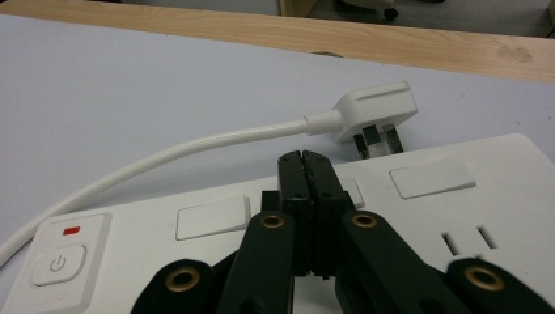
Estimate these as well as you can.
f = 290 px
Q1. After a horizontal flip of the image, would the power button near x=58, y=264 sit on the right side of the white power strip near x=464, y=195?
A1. yes

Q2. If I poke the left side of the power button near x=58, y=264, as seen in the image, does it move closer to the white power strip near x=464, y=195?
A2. yes

